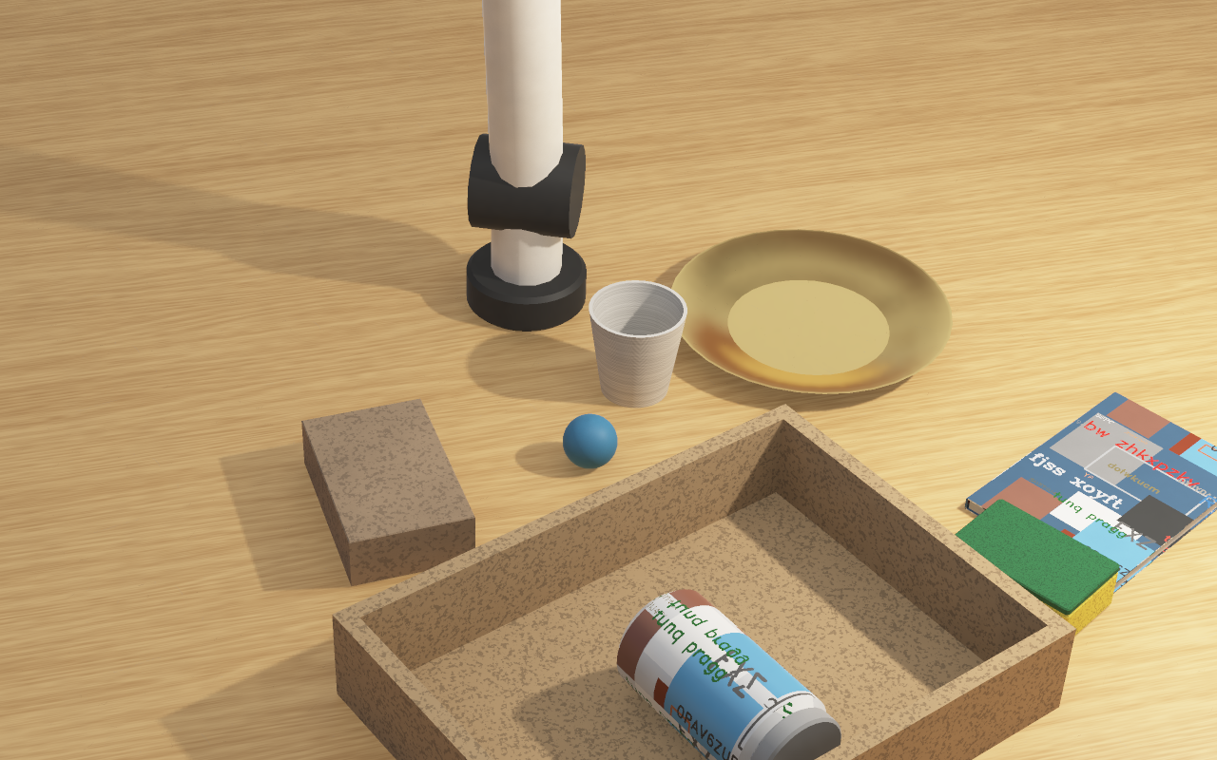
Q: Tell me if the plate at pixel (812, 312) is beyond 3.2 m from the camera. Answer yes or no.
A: No
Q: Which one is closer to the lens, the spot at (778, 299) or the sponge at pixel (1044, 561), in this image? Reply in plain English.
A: Of the spot at (778, 299) and the sponge at pixel (1044, 561), nearest the camera position is the sponge at pixel (1044, 561).
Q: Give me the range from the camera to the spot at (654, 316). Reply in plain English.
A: The camera's distance to the spot at (654, 316) comes out to 1.80 m.
